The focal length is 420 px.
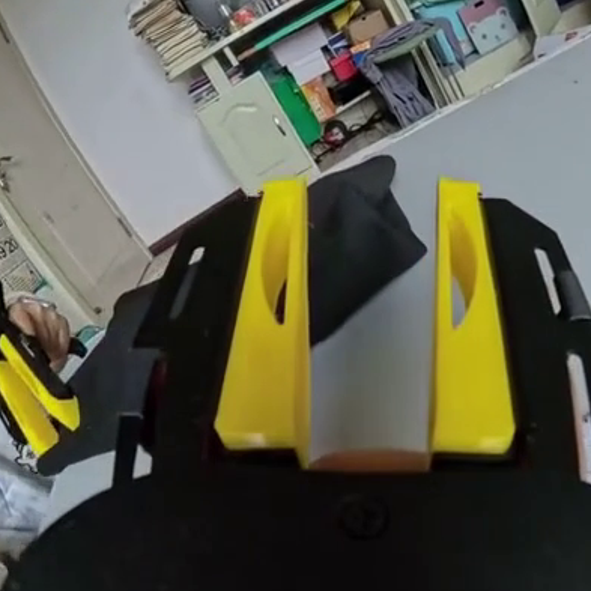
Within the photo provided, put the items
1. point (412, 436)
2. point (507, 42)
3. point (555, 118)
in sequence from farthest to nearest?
point (507, 42) → point (555, 118) → point (412, 436)

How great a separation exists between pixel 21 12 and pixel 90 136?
3.648ft

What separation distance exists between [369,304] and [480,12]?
8.431ft

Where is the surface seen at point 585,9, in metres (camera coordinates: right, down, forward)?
(1.815, -1.736, 1.830)

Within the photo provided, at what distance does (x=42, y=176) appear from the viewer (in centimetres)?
247.9

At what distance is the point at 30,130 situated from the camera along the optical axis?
2.460m

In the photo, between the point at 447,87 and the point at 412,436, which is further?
the point at 447,87

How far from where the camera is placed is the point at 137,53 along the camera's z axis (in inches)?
101.12

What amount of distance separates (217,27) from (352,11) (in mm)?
842

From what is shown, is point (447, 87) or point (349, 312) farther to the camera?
point (447, 87)

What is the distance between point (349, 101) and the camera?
8.356 ft

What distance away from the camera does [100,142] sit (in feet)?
9.488

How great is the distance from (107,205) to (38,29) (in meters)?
1.426

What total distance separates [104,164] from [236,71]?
54.52 inches

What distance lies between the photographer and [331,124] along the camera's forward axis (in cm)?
277.7

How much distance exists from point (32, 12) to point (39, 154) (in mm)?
1117

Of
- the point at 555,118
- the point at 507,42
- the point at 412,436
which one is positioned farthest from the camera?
the point at 507,42

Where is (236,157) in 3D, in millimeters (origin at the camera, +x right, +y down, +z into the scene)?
(-351, -771, 2340)

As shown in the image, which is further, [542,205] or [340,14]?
[340,14]

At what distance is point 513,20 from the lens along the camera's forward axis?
1.998m

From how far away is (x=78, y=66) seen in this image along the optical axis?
2608 millimetres

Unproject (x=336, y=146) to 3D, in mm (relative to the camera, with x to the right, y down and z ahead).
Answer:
(270, -1034, 2840)

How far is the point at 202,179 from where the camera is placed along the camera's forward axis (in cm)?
303.5
